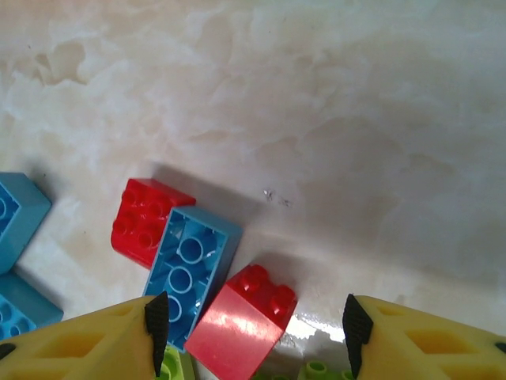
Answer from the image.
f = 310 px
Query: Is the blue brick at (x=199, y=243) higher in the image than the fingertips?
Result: Yes
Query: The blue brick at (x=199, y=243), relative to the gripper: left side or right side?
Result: Left
